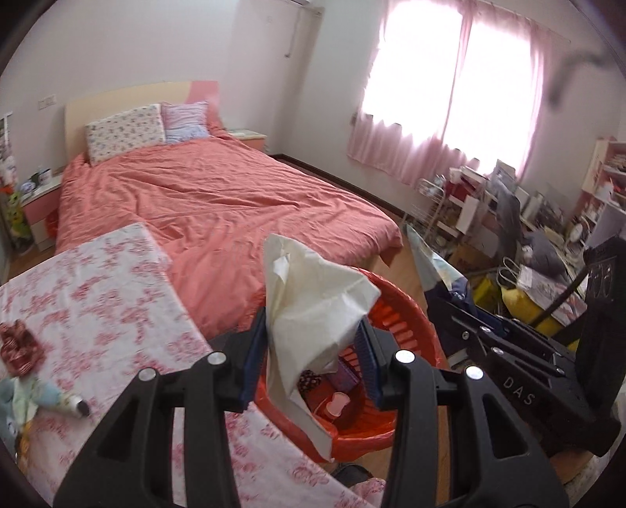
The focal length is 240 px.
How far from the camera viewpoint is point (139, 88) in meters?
1.26

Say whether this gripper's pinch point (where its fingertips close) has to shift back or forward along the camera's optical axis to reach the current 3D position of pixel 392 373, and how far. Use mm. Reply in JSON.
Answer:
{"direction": "back", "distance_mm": 62}

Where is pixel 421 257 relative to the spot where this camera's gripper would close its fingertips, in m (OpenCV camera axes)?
(0.088, -0.033, 0.048)

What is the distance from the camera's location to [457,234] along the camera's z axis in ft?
5.59

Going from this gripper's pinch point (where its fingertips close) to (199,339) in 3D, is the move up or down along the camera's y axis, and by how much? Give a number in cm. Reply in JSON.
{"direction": "down", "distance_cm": 6.0}

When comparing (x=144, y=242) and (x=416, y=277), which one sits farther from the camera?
(x=416, y=277)

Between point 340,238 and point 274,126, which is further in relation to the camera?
point 274,126

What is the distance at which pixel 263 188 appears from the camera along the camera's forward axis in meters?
1.20

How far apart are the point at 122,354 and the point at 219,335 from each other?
0.37 metres

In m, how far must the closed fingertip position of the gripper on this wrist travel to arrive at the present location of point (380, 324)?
0.32

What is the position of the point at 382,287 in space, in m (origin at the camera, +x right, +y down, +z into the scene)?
(0.117, 0.053, 0.386)

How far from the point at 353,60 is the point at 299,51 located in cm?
76.7

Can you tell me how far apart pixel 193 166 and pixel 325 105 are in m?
1.92

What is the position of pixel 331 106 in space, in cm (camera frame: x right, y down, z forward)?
(23.0, -174.3, 243.7)

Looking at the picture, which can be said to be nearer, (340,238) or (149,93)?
(340,238)

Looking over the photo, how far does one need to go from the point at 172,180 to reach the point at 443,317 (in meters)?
1.35

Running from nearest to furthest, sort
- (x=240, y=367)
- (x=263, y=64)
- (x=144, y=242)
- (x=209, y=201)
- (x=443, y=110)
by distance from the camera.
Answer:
(x=240, y=367) < (x=144, y=242) < (x=209, y=201) < (x=443, y=110) < (x=263, y=64)

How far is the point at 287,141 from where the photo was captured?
297.6 centimetres

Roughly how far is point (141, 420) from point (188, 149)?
192.3 centimetres

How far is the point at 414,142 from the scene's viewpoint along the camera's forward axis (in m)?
1.99

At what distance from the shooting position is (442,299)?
150 millimetres

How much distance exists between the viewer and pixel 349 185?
2712mm

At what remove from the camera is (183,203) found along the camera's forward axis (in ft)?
3.11

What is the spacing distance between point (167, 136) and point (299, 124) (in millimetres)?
1745

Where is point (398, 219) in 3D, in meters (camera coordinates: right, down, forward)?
(0.914, -0.379, 2.390)

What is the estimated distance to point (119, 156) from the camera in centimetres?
124.0

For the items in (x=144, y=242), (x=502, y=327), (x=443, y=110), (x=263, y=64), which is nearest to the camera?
(x=502, y=327)
